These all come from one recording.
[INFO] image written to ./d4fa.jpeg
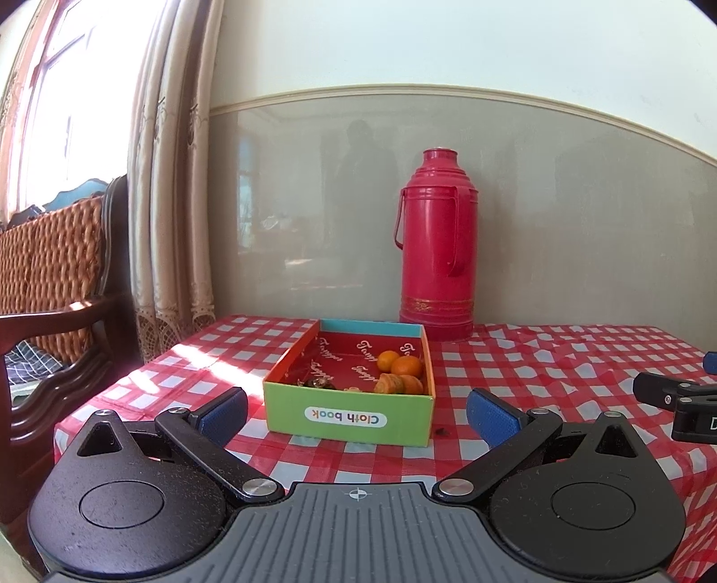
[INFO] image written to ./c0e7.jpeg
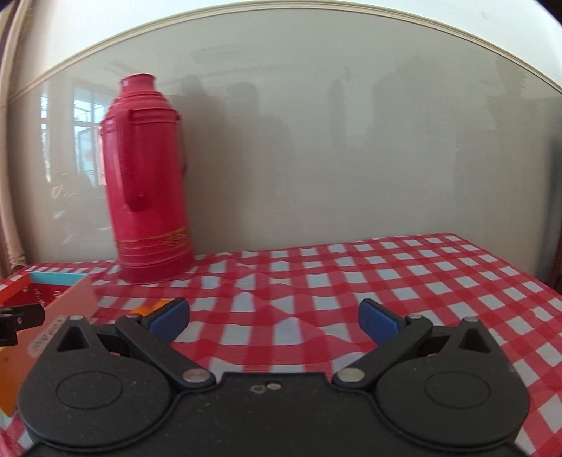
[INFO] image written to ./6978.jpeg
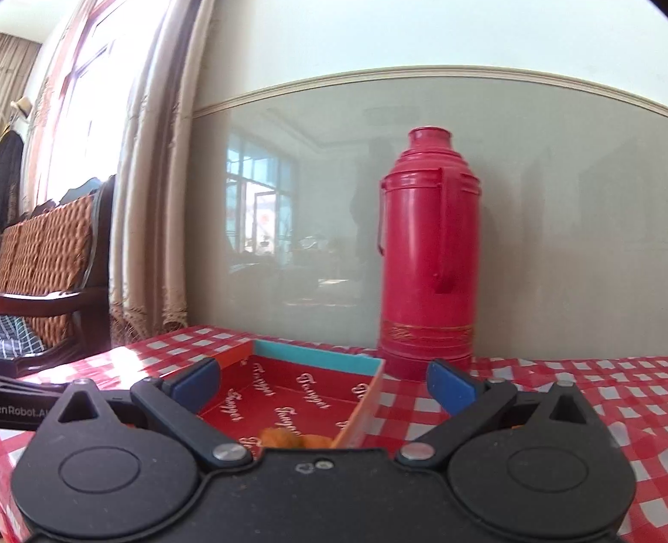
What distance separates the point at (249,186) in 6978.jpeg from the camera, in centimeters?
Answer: 67.5 cm
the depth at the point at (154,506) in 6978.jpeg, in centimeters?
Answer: 3.4 cm
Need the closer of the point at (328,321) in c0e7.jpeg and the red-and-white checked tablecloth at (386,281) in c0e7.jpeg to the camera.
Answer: The point at (328,321) in c0e7.jpeg
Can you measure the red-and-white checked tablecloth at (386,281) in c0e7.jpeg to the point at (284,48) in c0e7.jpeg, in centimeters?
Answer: 48.6 cm
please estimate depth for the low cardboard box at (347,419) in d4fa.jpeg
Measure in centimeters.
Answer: 30.6 cm
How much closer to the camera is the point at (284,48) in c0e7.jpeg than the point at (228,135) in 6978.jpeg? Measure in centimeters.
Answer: 25.4 cm
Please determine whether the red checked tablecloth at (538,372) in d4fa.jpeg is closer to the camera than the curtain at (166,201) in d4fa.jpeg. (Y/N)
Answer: Y
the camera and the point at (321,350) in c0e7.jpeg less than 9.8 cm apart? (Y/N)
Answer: N
